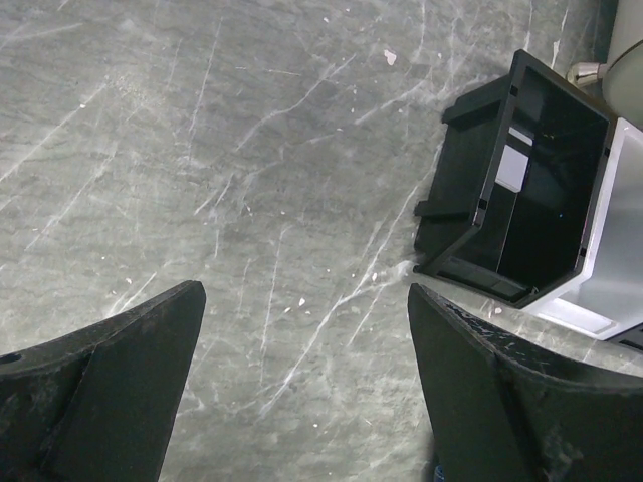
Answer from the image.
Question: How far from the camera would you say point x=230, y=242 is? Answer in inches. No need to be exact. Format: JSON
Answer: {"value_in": 11}

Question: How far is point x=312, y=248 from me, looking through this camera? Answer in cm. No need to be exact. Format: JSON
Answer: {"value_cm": 32}

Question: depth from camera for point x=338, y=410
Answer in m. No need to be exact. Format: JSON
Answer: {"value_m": 0.33}

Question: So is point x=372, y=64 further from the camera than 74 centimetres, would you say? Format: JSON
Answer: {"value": false}

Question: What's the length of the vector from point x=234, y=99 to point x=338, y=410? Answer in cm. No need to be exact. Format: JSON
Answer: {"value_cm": 26}

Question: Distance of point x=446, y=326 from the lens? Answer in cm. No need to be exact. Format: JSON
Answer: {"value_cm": 10}

